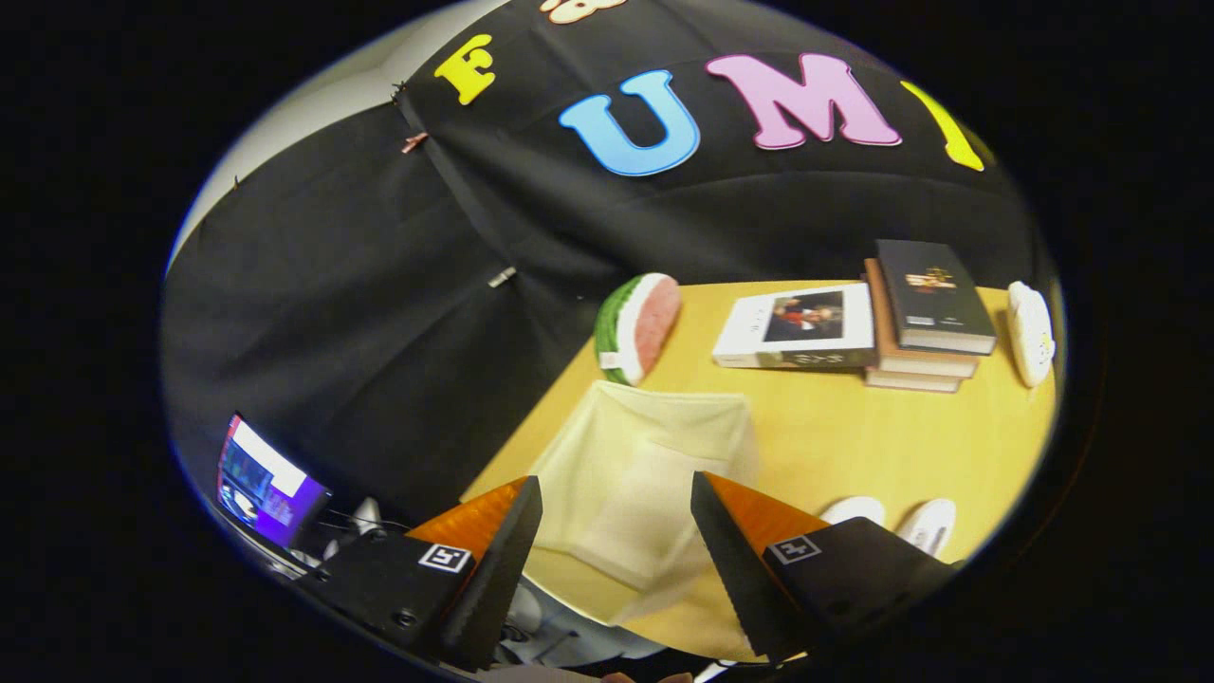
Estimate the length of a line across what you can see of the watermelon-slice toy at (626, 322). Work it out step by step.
True size ≈ 14.9 cm
Edge pixels: (599, 310), (665, 340)
Size in pixels = √((665 − 599)² + (340 − 310)²) = 72 px
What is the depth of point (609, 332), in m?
0.592
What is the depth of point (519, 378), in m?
1.057
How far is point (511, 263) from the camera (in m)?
1.013
